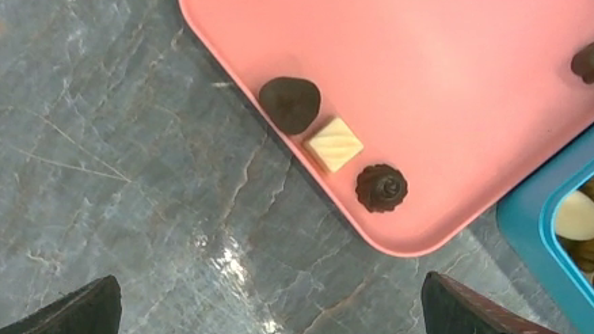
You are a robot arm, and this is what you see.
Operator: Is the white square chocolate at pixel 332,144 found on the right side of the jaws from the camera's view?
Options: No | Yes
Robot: Yes
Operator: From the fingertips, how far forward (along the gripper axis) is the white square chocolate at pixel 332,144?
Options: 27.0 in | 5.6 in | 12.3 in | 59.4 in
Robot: 5.6 in
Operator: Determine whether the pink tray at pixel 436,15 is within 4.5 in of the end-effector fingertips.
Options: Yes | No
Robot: No
